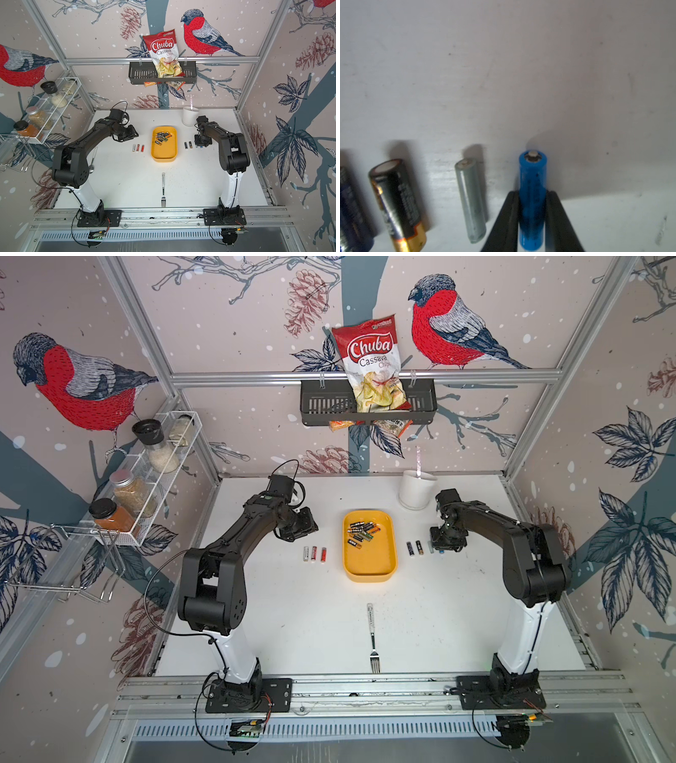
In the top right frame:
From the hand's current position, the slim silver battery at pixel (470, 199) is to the left.
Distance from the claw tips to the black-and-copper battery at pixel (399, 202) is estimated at 2.6 inches.
